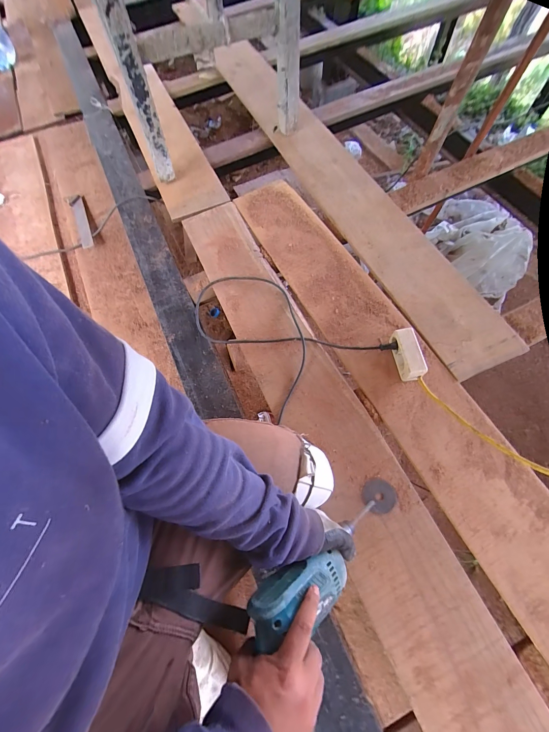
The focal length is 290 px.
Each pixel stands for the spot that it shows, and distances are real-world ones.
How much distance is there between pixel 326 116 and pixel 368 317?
1101 millimetres

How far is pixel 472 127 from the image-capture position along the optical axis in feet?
4.590

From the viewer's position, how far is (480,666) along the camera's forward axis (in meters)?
0.461

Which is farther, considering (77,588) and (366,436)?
(366,436)

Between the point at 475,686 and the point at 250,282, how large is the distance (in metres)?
0.878

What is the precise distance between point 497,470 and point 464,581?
0.213 meters

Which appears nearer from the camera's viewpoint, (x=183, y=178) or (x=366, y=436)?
(x=366, y=436)

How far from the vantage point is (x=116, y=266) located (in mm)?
967

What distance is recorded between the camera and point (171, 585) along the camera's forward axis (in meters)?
0.321

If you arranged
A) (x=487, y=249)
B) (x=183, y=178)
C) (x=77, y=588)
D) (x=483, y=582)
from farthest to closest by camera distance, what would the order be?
(x=487, y=249), (x=483, y=582), (x=183, y=178), (x=77, y=588)

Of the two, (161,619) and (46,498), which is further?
(161,619)

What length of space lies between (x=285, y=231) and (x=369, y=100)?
0.989 m

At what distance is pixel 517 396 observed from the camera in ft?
5.297

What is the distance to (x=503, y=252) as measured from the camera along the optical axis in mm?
1765

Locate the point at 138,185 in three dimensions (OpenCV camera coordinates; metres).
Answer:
(-0.484, -0.640, 1.023)

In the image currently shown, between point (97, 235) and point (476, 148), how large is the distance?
4.531 feet

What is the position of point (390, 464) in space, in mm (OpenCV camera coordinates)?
(233, 198, 581)

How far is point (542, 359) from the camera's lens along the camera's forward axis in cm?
174.8

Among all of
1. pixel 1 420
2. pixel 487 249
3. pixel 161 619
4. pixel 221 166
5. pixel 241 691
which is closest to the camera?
pixel 1 420

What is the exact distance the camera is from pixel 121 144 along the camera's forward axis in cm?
110.6

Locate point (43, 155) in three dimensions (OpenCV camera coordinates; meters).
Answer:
(-1.061, -0.966, 1.326)

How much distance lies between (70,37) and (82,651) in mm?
2587

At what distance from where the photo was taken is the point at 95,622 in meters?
0.196
